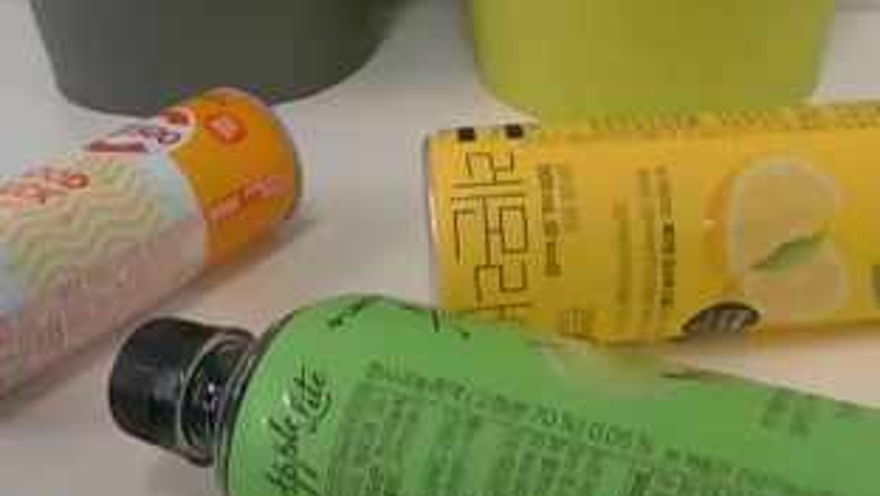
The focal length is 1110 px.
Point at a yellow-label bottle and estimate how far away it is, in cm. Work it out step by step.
Location: (853, 209)
Edges: (780, 110), (794, 326)
Apparent size = sqrt((794 - 780)^2 + (326 - 110)^2) = 216 px
Real size: about 6.0 cm
Distance from the camera = focal length * real size / apparent size = 1110 * 6.0 / 216 = 30.8 cm
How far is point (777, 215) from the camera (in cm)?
29.2
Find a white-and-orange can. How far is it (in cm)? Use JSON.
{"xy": [7, 286], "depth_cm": 29.1}
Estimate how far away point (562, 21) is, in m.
0.445
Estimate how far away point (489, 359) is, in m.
0.213
